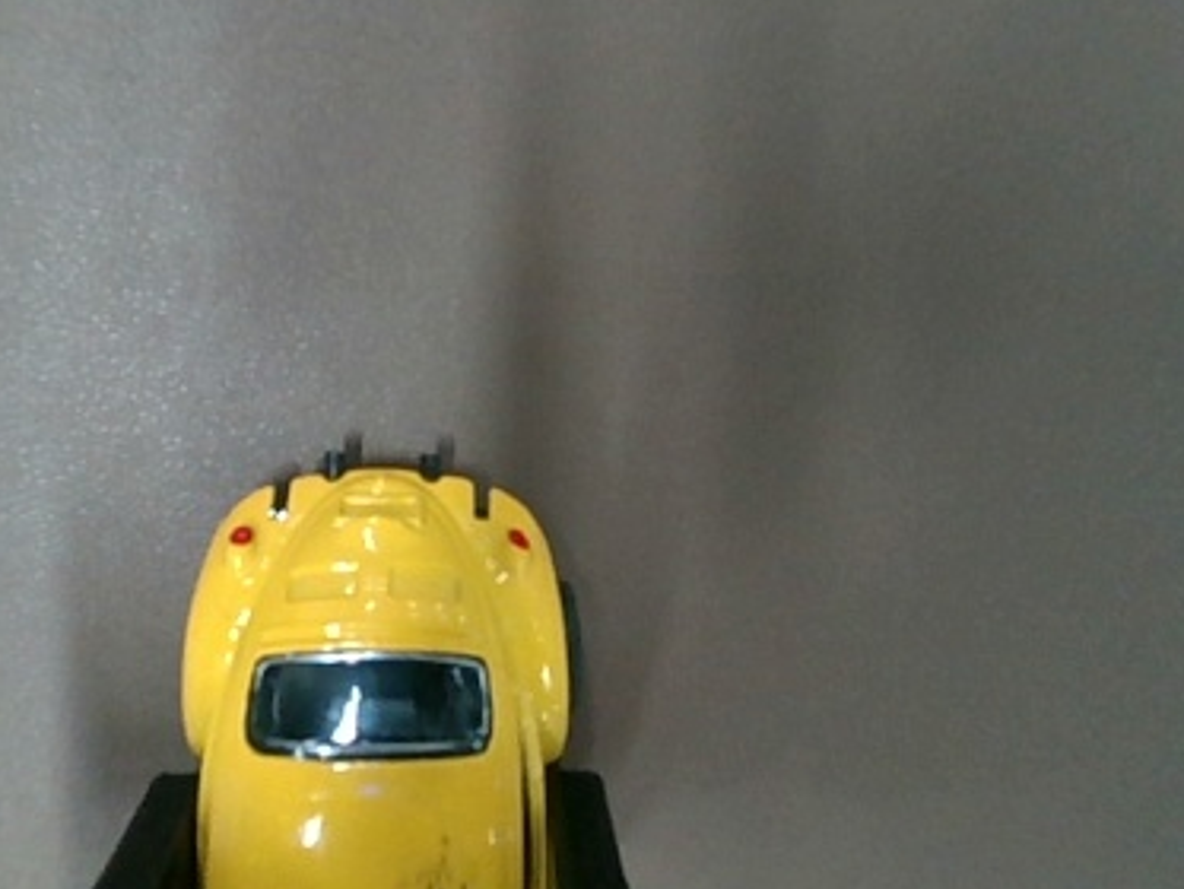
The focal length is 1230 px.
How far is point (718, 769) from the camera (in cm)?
15.8
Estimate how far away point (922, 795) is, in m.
0.158
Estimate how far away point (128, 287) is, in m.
0.147
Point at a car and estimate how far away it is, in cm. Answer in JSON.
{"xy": [372, 661], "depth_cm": 13.6}
